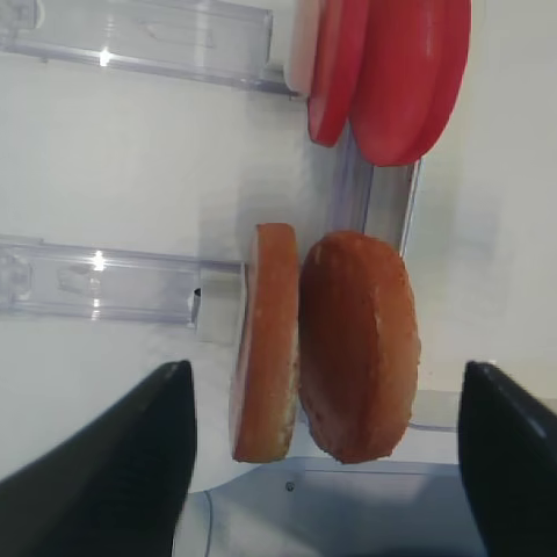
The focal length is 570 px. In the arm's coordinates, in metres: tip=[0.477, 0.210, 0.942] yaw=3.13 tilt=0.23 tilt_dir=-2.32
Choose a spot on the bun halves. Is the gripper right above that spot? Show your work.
Bun halves: at (328, 341)
Where the gripper would land: (292, 293)
Gap right in the image ≈ 0.019 m
Gap up in the image ≈ -0.032 m
Image right, in the arm's axes = (cos(yaw), sin(yaw)) = (cos(3.13), sin(3.13)) = (-1.000, 0.012)
Image up, in the arm's axes = (-sin(yaw), cos(yaw)) = (-0.012, -1.000)
Move = gap right * image right + gap up * image up = 0.019 * (-1.000, 0.012) + (-0.032) * (-0.012, -1.000) = (-0.019, 0.032) m
Target = tip + move = (0.477, 0.210) + (-0.019, 0.032) = (0.458, 0.242) m
Distance to move = sqrt((-0.019)^2 + 0.032^2) = 0.037 m
Lined up (within 0.02 m)? 0.037 >= 0.02, so no
